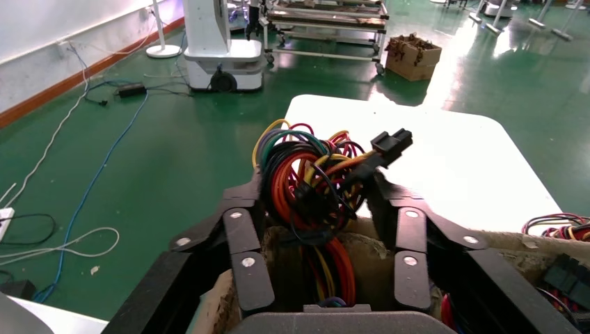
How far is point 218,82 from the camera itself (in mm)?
2392

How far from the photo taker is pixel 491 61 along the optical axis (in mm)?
3301

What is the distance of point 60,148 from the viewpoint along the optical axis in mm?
1882

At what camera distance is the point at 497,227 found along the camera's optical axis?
0.541m

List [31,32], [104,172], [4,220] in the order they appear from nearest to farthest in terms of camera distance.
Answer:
[4,220]
[104,172]
[31,32]

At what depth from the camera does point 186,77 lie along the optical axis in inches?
106.34

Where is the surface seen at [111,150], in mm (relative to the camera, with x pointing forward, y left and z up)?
(1886, 1163, 121)

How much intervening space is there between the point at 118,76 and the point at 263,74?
1.279m

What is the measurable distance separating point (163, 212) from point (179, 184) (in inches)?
8.19

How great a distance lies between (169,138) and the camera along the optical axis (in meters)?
2.003

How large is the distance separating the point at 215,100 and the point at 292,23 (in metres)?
1.093

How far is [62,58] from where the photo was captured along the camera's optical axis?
7.973 ft

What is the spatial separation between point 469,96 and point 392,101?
75.5 centimetres

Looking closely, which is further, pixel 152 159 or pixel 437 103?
pixel 437 103

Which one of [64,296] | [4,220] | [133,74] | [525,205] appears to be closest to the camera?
[525,205]

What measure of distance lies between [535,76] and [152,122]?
3605 millimetres

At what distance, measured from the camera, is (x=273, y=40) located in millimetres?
3448

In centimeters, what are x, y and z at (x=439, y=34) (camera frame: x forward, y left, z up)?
(394.5, -185.8, 177.6)

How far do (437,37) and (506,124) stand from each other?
2023 millimetres

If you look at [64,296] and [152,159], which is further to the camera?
[152,159]

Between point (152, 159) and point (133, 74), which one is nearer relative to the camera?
point (152, 159)

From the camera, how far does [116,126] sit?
6.835 feet

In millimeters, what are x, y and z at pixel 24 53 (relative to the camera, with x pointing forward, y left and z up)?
(2107, 1909, 812)
